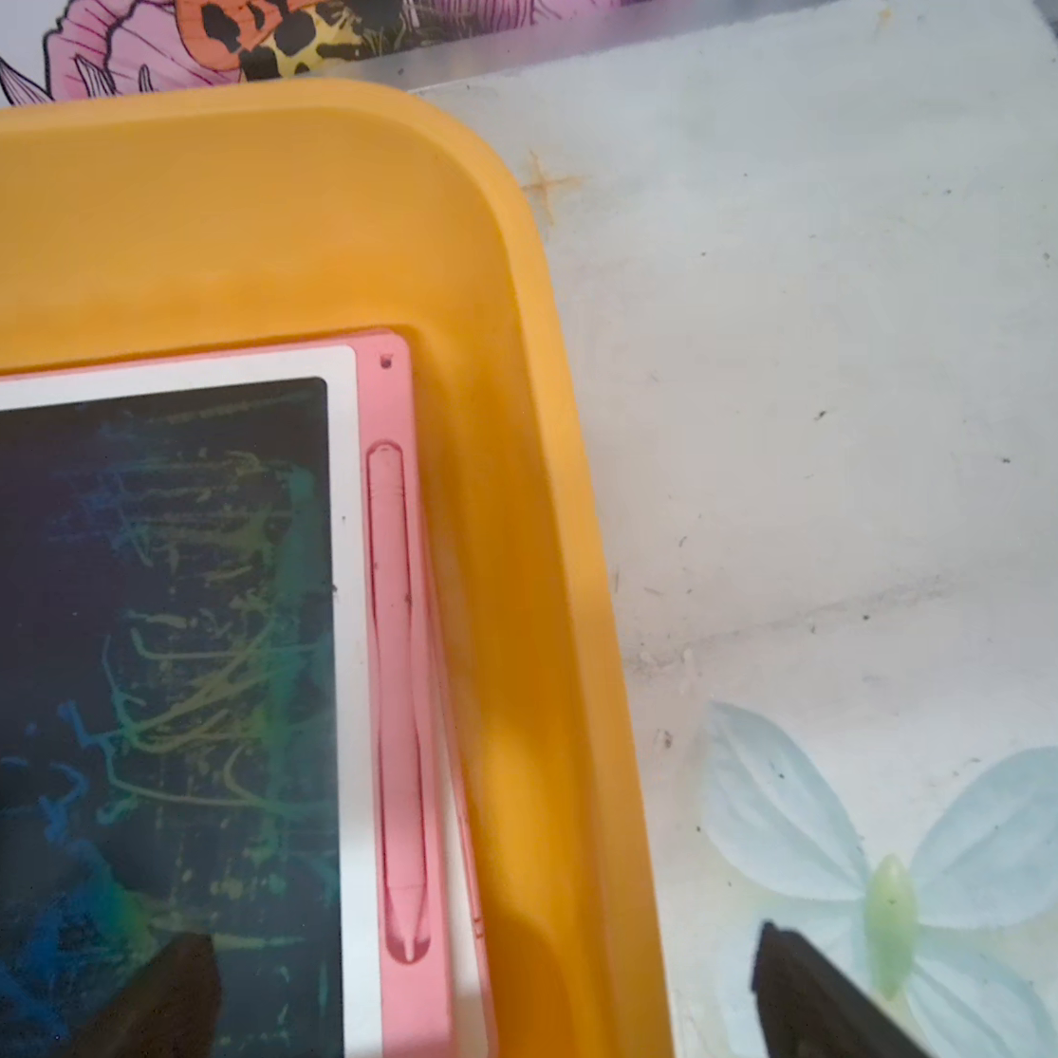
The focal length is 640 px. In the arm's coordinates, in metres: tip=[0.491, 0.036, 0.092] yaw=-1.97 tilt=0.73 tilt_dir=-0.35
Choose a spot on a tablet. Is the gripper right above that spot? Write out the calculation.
Tablet: at (1, 697)
Spot straight below the gripper: (501, 887)
Error right in the image ≈ -0.132 m
Error up in the image ≈ 0.042 m
Image right, in the arm's axes = (cos(yaw), sin(yaw)) = (cos(-1.97), sin(-1.97)) = (-0.389, -0.921)
Image up, in the arm's axes = (-sin(yaw), cos(yaw)) = (0.921, -0.389)
Move = error right × image right + error up × image up = -0.132 × (-0.389, -0.921) + 0.042 × (0.921, -0.389) = (0.090, 0.105) m
New position = tip + move = (0.491, 0.036) + (0.090, 0.105) = (0.581, 0.141) m
Distance to move = √(0.090² + 0.105²) = 0.138 m
Lined up (within 0.02 m)? 0.138 ≥ 0.02, so no
